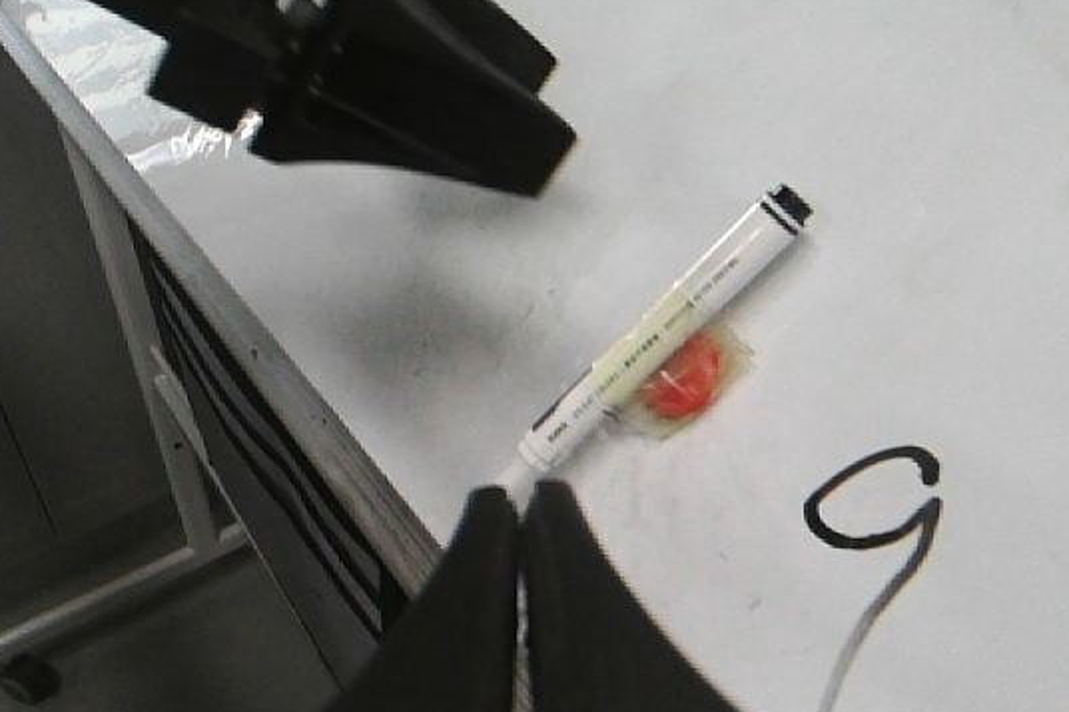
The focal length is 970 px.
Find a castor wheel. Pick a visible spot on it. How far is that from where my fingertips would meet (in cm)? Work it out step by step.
Where the fingertips would meet: at (526, 553), depth: about 11.7 cm
Castor wheel: at (26, 677), depth: about 119.7 cm
Forward = object depth - fingertip depth = 119.7 - 11.7 = 108.0 cm
Right of the fingertips: about -60.0 cm
Down from the fingertips: about 44.0 cm
Straight-line distance = sqrt(forward^2 + right^2 + down^2) = sqrt(108.0^2 + (-60.0)^2 + 44.0^2) = 131.1 cm
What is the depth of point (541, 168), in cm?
26.1
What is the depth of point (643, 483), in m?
0.31
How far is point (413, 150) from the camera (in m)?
0.26
